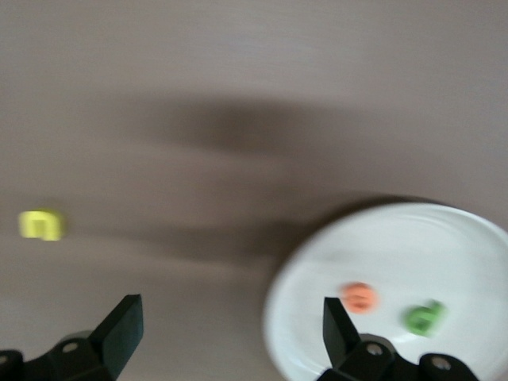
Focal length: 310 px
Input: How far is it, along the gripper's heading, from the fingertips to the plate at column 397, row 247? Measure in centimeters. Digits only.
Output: 7
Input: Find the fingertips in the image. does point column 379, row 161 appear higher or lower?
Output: higher
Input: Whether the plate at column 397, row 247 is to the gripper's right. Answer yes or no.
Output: yes
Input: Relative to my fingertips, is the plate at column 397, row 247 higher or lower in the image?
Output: higher
